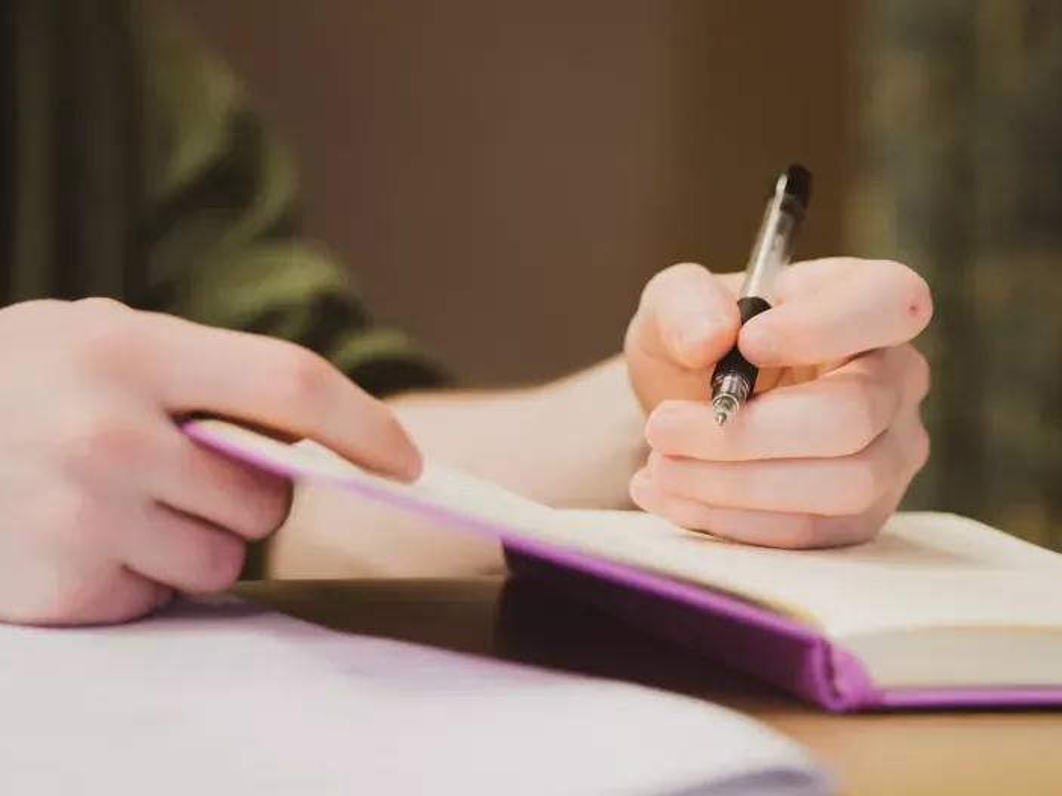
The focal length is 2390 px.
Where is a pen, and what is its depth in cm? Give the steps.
Pixel: (760, 287)
Endpoints: (716, 422), (799, 165)
Size in the image = √((799 − 716)² + (422 − 165)²) = 270 px
Physical size ≈ 8.1 cm
Distance = focal length × physical size ÷ size in the image = 2390 × 8.1 ÷ 270 = 71.7 cm
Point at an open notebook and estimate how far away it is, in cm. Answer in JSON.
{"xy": [860, 601], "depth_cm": 55.8}
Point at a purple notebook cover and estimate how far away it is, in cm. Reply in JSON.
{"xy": [751, 621], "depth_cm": 55.2}
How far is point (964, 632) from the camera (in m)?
0.544
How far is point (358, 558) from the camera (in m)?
0.906
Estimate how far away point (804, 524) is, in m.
0.656
